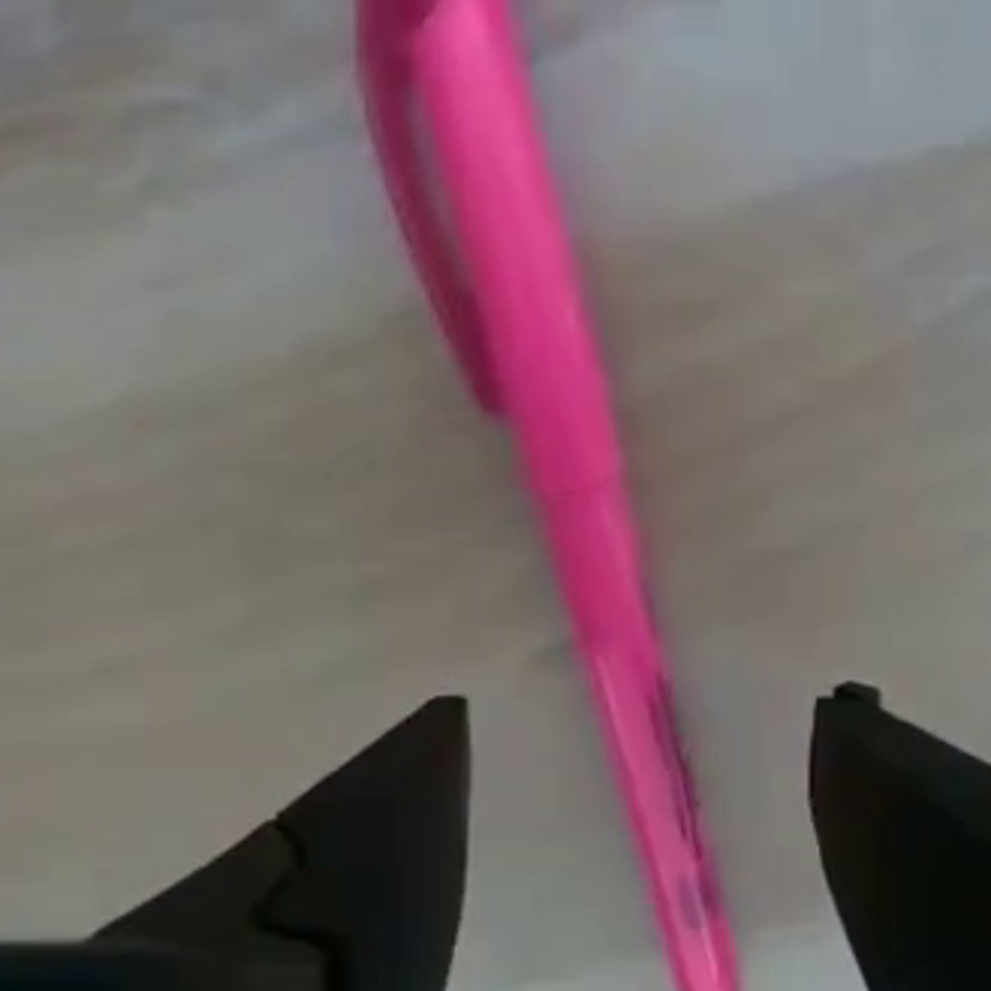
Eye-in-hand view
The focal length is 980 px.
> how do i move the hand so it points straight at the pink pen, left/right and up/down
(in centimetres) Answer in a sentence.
The offset is 2.0 cm to the left and 6.9 cm up.
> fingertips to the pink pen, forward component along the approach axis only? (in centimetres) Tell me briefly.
Looks like 1.4 cm.
